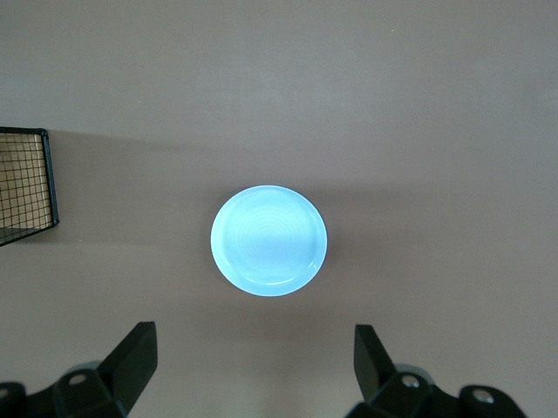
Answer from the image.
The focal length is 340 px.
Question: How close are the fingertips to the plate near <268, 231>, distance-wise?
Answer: 0.392 m in a straight line.

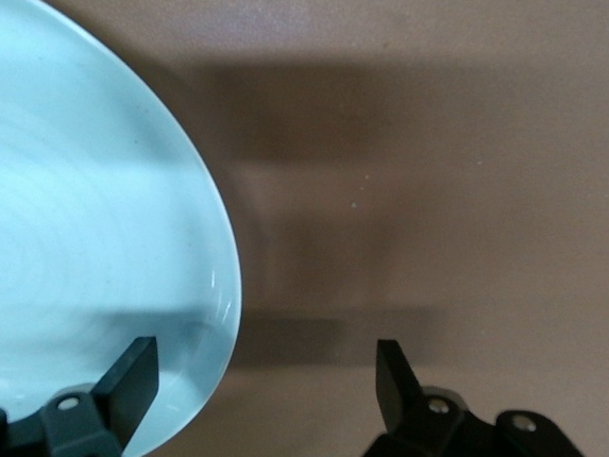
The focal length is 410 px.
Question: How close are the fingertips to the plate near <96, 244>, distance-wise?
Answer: 0.078 m in a straight line.

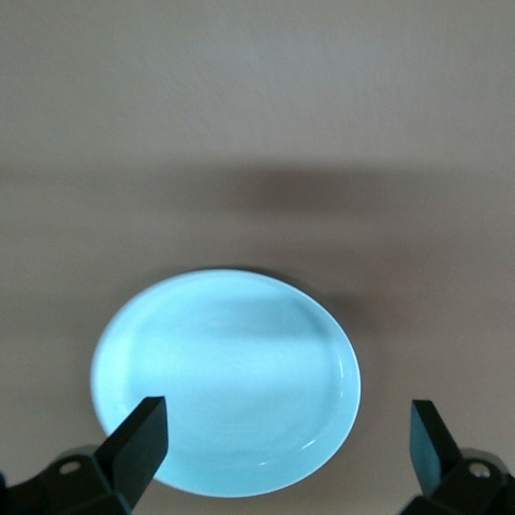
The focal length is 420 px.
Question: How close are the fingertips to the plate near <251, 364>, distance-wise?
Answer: 0.151 m in a straight line.

